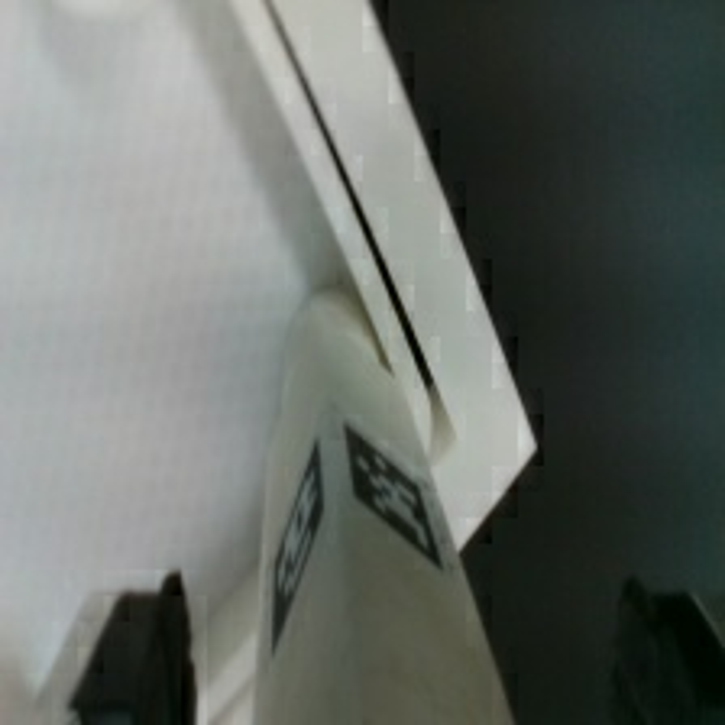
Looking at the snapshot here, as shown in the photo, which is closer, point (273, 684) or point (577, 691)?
point (273, 684)

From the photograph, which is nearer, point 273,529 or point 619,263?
point 273,529

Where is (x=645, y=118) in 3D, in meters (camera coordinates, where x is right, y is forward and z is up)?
(0.097, 0.180, 0.047)

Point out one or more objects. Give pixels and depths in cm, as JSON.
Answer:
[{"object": "leg", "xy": [373, 519], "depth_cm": 9.0}]

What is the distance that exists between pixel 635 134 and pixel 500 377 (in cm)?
7.4

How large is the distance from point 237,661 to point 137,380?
0.063m

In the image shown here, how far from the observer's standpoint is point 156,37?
0.502 feet

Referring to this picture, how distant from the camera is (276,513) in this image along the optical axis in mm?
126

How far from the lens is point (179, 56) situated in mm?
155

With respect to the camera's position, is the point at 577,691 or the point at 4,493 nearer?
the point at 4,493

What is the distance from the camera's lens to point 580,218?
18.3 cm

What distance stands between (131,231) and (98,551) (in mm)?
65

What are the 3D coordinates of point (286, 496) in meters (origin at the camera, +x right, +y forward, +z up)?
(-0.019, 0.121, -0.019)

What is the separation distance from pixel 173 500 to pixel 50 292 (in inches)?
2.11

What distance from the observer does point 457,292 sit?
0.153 metres

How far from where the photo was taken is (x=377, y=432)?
0.118 m

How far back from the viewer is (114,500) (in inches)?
6.91

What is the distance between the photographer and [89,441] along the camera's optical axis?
0.171 metres
